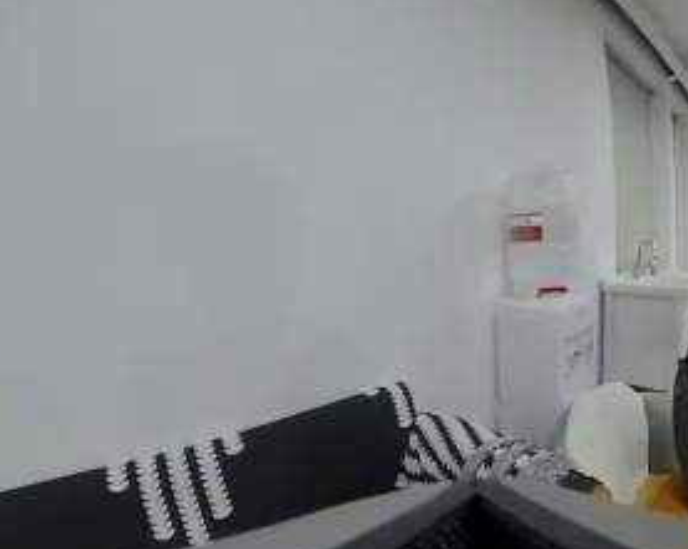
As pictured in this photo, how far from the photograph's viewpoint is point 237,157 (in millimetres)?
894

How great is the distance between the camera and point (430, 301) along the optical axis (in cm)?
117.7

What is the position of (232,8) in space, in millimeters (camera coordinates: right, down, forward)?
(-311, -657, 863)

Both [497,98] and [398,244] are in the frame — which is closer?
[398,244]

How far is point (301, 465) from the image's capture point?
0.877 m

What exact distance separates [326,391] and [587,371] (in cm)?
91.2

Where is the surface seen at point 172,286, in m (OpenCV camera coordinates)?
(-0.378, 0.025, 0.834)

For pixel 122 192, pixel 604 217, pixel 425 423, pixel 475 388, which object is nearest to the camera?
pixel 122 192

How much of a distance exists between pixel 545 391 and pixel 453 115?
1011 millimetres

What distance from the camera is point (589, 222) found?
1694 mm

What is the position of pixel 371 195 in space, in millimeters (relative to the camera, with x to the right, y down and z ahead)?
(73, -227, 1067)

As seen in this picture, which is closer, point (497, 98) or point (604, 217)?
point (497, 98)

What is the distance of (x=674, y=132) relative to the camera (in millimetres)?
2831

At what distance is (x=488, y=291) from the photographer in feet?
4.290

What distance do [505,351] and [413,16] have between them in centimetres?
121.6

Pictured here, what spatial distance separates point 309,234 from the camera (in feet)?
3.221

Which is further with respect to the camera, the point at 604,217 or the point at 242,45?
the point at 604,217

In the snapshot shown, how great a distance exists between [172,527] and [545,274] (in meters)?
1.262

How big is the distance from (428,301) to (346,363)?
0.337m

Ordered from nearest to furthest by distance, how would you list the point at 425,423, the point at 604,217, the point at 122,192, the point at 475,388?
the point at 122,192 → the point at 425,423 → the point at 475,388 → the point at 604,217

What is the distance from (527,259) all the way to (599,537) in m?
1.263

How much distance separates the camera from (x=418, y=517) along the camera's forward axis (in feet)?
0.264

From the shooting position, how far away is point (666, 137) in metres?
2.536
